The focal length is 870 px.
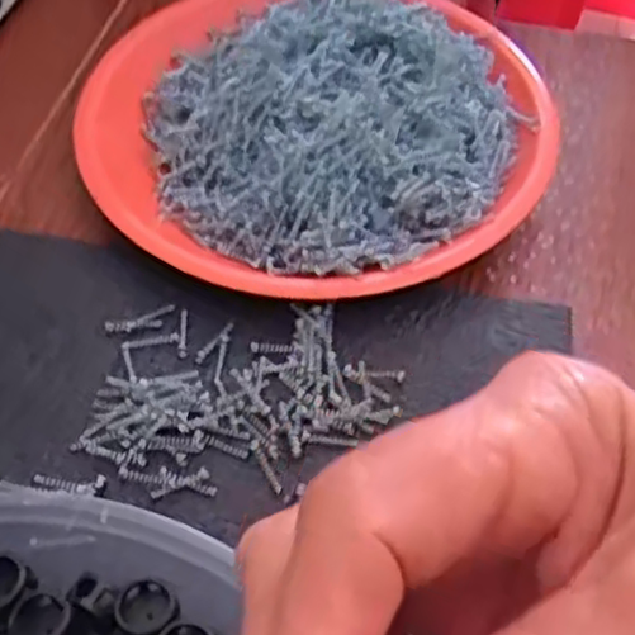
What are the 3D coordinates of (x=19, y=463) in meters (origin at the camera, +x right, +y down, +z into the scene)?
(-0.100, 0.049, 0.293)

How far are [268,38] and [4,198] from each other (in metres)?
0.132

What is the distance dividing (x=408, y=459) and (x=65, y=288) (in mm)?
231

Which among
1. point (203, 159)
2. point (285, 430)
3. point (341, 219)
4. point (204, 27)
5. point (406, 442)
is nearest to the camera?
point (406, 442)

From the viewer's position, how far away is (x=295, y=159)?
0.337m

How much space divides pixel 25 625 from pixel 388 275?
0.545 feet

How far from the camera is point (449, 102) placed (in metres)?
0.360

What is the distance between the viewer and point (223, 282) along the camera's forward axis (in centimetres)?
32.0

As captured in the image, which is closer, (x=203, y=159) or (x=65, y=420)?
(x=65, y=420)

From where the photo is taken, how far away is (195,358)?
0.316m

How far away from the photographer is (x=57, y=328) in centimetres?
32.2

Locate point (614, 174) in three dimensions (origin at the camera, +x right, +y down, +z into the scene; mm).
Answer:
(131, -63, 387)

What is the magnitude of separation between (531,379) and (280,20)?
0.923ft

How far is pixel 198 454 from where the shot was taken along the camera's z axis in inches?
11.45

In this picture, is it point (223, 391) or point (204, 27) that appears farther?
point (204, 27)

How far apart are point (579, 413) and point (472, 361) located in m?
0.178

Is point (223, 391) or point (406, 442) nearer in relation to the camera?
point (406, 442)

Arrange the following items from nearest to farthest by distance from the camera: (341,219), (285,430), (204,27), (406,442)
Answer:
(406,442) → (285,430) → (341,219) → (204,27)

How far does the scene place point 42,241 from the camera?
0.349 metres

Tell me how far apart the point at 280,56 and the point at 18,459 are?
195 millimetres

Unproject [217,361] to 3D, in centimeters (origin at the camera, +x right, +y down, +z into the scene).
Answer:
(-3.6, 1.6, 31.4)

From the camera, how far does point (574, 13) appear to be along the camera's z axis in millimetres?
1156

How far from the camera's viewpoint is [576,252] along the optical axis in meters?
0.362
